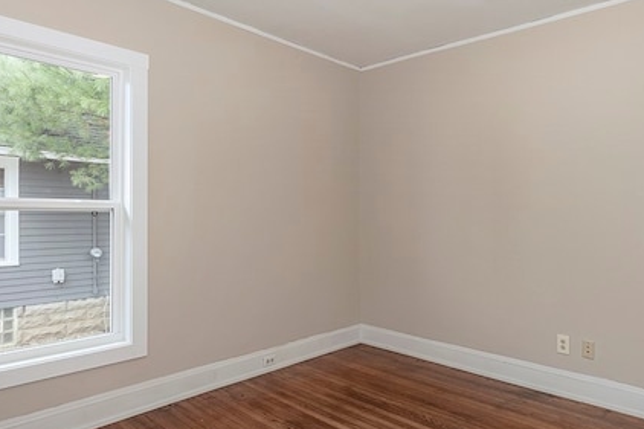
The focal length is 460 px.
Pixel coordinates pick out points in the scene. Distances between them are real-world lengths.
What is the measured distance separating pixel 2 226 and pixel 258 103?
1.81 meters

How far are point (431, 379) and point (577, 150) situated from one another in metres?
1.94

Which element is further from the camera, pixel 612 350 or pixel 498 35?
pixel 498 35

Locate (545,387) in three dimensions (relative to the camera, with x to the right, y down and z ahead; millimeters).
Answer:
(1566, 1204, 3108)

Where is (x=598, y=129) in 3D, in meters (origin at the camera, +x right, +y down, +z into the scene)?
(1.81, -0.56, 2.87)

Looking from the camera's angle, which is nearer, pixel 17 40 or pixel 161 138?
pixel 17 40

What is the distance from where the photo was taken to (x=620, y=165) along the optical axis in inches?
109

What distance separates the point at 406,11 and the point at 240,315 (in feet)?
8.07

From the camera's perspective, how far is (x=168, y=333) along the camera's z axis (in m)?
3.12

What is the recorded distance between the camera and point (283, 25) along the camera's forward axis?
3.45 m

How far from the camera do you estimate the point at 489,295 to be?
3447 millimetres

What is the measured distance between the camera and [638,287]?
8.91 ft

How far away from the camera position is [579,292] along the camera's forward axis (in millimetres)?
2970

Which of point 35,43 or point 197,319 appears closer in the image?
point 35,43

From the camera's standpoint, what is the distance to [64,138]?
282 centimetres

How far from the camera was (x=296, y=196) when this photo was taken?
12.8ft

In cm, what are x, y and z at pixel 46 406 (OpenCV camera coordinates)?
(-147, 104, 264)

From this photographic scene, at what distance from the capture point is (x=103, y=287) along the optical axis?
2976 mm

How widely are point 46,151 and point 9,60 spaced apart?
0.50 meters

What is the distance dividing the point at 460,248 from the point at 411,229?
500 mm

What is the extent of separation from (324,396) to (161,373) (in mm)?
1074
